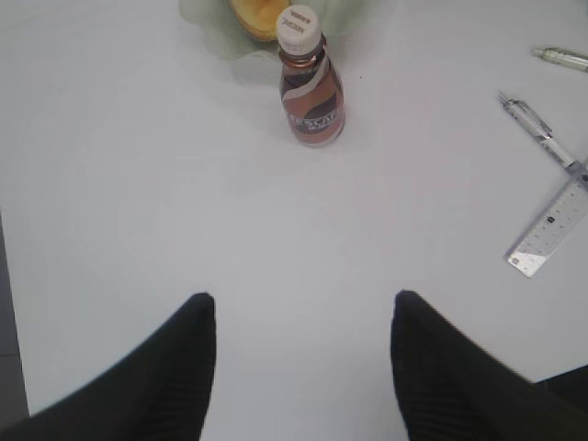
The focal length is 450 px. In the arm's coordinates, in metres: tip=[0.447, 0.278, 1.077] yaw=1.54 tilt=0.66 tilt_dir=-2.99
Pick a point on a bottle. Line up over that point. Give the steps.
Bottle: at (310, 89)
Going straight down, the gripper lands at: (345, 332)
Gap right in the picture ≈ -0.021 m
Gap up in the picture ≈ 0.192 m
Picture right, in the arm's axes = (cos(yaw), sin(yaw)) = (cos(1.54), sin(1.54)) = (0.031, 1.000)
Picture up, in the arm's axes = (-sin(yaw), cos(yaw)) = (-1.000, 0.031)
Move = gap right × picture right + gap up × picture up = -0.021 × (0.031, 1.000) + 0.192 × (-1.000, 0.031) = (-0.193, -0.015) m
New position = tip + move = (0.447, 0.278) + (-0.193, -0.015) = (0.254, 0.263) m
Distance to move = √((-0.193)² + (-0.015)²) = 0.194 m
Already lined up (within 0.02 m)? 0.194 ≥ 0.02, so no
